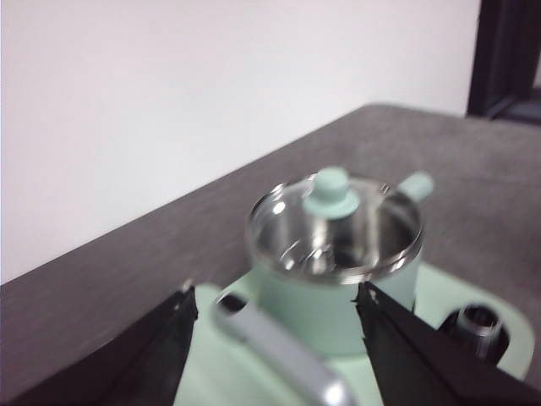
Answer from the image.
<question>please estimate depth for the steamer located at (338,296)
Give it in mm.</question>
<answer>295 millimeters</answer>
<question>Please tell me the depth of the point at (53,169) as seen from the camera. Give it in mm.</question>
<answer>562 millimeters</answer>
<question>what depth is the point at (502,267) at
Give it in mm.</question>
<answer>480 millimeters</answer>
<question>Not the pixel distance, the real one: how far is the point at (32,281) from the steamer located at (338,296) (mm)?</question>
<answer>484 millimeters</answer>
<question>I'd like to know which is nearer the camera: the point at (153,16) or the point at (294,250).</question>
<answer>The point at (294,250)</answer>
